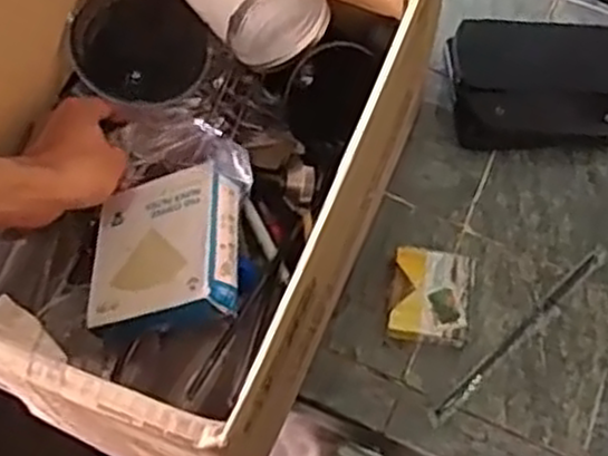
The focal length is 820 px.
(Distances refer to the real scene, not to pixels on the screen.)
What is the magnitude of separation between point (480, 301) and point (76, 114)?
36.7 cm

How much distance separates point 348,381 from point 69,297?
0.234 meters

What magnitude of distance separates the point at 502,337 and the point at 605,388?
0.298 feet

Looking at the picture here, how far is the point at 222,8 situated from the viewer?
68.3 cm

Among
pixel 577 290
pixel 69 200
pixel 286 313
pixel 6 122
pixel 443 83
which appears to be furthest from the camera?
pixel 443 83

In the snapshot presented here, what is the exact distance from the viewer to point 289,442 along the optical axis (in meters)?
0.869

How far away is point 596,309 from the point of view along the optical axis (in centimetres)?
70.9

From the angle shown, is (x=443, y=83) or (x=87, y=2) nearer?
(x=87, y=2)

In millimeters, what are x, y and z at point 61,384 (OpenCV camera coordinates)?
(-123, 78, 443)

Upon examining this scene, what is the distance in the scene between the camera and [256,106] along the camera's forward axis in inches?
28.96

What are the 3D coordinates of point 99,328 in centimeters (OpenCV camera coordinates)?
(-14.9, 7.1, 62.6)

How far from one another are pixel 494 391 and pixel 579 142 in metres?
0.251

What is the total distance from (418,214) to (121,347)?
0.279 metres

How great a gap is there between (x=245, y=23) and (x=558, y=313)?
373mm

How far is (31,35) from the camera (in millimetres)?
618

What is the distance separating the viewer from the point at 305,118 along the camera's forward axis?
76.9 cm

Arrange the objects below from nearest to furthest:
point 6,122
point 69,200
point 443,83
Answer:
1. point 69,200
2. point 6,122
3. point 443,83

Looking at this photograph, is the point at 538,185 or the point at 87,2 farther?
the point at 538,185

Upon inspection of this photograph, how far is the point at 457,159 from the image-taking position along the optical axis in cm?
77.0

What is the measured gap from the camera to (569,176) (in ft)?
2.506

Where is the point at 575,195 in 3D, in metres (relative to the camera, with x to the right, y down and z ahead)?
(0.254, -0.031, 0.755)

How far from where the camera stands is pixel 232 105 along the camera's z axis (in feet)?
2.391

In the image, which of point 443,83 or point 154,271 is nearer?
point 154,271
